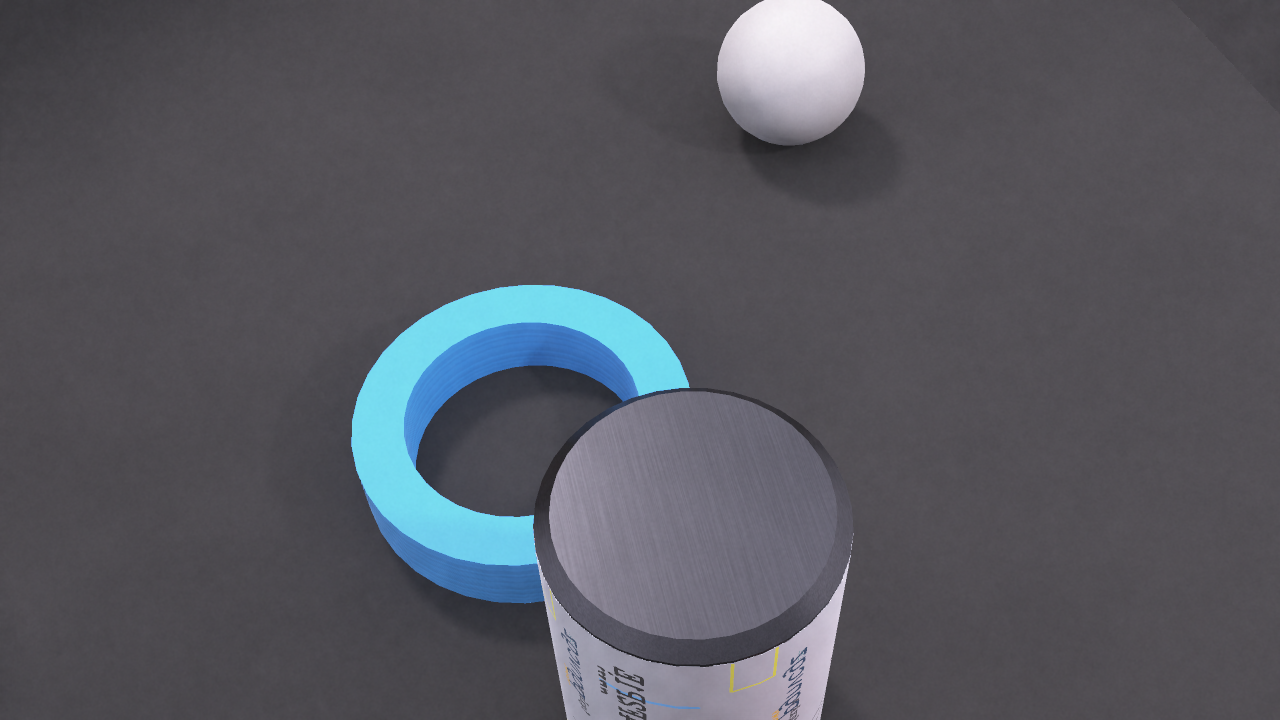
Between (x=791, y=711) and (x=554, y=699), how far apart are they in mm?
93

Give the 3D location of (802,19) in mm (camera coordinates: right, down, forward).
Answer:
(60, -125, 497)

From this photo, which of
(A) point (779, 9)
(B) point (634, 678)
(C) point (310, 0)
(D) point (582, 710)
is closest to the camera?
(B) point (634, 678)

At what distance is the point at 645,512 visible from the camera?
30.9 centimetres

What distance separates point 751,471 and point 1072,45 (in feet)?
1.106

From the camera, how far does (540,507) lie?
12.36 inches

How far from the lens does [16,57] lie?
586 mm

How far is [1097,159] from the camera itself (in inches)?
20.77

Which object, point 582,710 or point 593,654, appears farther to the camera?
point 582,710

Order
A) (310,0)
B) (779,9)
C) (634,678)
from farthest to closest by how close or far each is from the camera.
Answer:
1. (310,0)
2. (779,9)
3. (634,678)

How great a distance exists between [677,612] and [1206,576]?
0.680ft

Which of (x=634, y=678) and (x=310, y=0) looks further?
(x=310, y=0)

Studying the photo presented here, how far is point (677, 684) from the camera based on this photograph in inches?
11.77

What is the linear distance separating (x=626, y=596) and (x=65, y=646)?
21.3 centimetres

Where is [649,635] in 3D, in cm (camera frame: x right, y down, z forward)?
(0.2, 5.9, 29.1)

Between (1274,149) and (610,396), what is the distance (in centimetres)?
28.2

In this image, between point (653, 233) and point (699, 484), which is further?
point (653, 233)

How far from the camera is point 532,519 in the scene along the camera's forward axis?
40.9 centimetres

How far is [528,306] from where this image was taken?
46.0cm

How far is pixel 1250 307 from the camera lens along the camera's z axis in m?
0.480

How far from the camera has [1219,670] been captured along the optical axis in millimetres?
398

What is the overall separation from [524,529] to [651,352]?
0.077 m

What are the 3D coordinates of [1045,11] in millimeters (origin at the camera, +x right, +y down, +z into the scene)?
(175, -150, 583)
